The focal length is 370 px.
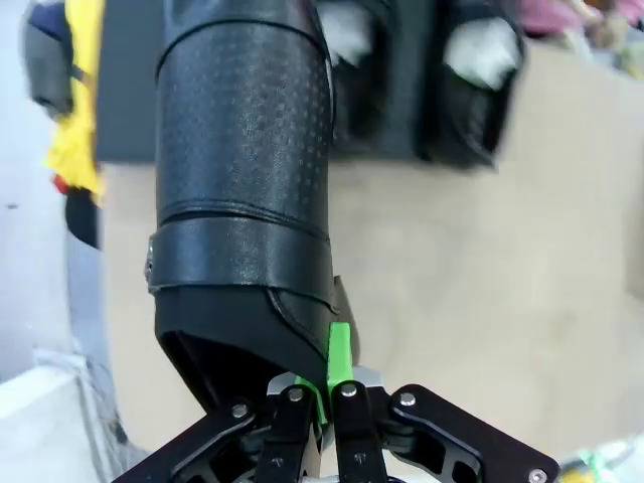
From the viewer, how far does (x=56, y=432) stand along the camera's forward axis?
1193 mm

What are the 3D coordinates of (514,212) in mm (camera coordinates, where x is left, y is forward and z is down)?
(-236, 407, -43)

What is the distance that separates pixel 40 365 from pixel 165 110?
202.9 cm

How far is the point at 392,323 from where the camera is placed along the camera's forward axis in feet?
1.382

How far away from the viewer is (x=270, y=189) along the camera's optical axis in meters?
0.120

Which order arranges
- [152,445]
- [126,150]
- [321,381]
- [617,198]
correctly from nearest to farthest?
[321,381] → [126,150] → [617,198] → [152,445]

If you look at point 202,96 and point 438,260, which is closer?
point 202,96

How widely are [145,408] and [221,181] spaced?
465mm

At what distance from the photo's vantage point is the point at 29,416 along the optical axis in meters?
1.035

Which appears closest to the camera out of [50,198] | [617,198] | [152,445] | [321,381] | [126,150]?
[321,381]

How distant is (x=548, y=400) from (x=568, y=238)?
9.05 inches

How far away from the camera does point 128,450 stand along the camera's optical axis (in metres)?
1.472

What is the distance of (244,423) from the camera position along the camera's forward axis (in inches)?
3.73

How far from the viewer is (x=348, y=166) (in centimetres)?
41.1

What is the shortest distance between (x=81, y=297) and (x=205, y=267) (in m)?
1.721

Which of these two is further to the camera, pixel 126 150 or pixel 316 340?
pixel 126 150

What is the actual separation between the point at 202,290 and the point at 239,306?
0.043ft

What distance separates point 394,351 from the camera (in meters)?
0.423

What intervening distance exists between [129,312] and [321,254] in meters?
0.405

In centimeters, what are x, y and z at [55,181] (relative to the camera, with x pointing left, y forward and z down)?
(81.0, 88.8, -20.0)

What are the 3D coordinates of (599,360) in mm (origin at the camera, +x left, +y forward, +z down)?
(-409, 412, 168)

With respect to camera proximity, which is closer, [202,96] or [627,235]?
[202,96]

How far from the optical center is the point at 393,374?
0.425m
